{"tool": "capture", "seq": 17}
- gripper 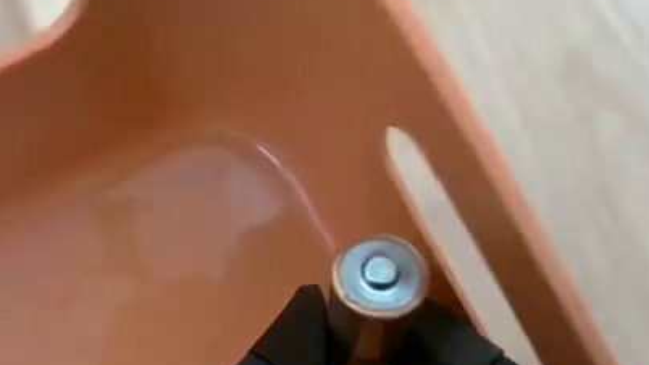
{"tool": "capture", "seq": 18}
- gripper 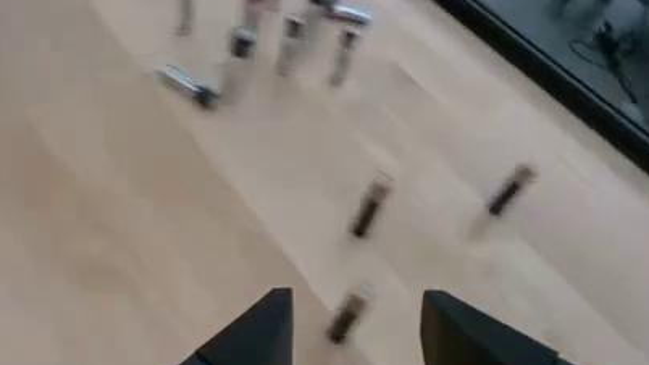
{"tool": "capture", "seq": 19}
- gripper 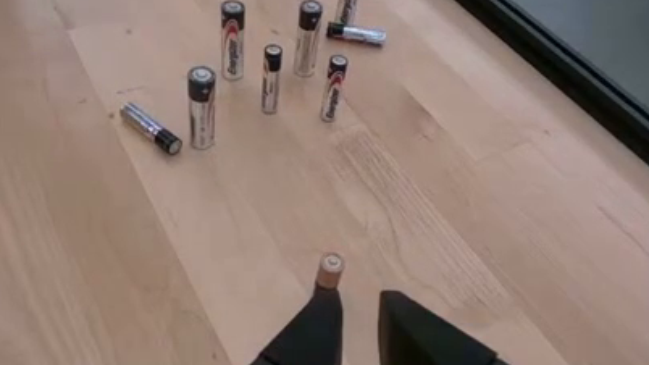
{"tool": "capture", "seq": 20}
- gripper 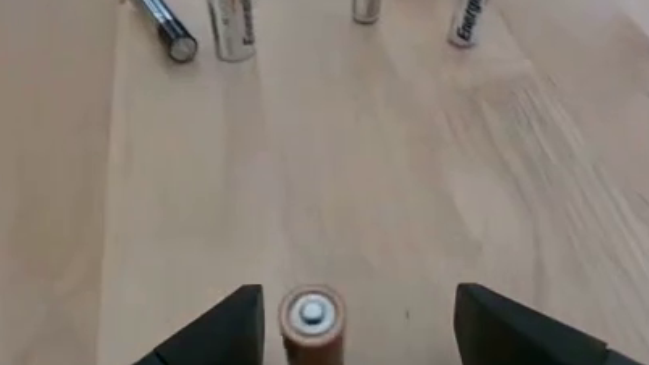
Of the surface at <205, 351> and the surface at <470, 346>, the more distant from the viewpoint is the surface at <470, 346>.
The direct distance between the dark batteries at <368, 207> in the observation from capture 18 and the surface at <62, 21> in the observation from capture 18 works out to 9.6 inches.
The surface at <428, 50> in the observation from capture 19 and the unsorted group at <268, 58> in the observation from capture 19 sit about 5.9 inches from each other.
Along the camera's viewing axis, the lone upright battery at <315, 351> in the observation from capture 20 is 3.0 inches out.
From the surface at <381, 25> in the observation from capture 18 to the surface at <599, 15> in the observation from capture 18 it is 109.7 inches.
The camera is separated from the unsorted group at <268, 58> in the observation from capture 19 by 11.8 inches.
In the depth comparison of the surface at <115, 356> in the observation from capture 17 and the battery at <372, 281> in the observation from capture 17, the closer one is the battery at <372, 281> in the observation from capture 17.
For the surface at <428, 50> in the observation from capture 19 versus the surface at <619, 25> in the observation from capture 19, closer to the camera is the surface at <428, 50> in the observation from capture 19.
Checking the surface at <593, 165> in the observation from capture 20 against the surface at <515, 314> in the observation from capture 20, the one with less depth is the surface at <515, 314> in the observation from capture 20.
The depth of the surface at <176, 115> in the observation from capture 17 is 6.1 inches.
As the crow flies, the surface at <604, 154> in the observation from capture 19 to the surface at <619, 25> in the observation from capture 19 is 88.4 inches.
